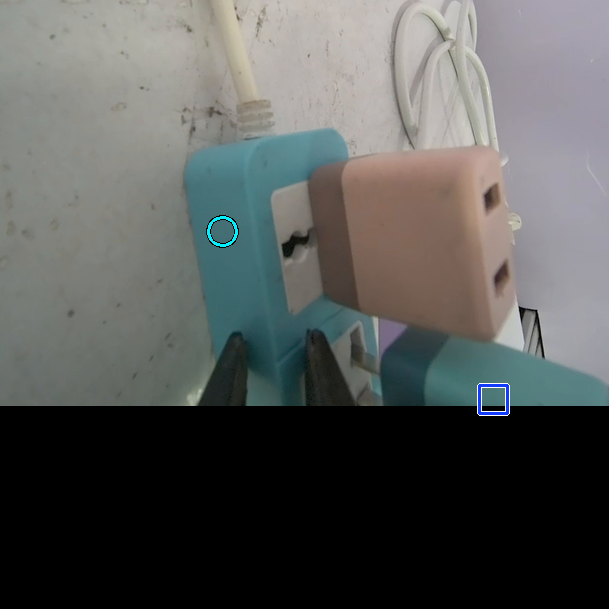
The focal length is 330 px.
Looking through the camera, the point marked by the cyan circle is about 0.10 m away.
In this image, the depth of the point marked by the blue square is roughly 0.08 m.
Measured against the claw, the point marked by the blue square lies right.
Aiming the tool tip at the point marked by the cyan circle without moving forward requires 0.02 m to the left and 0.03 m up.
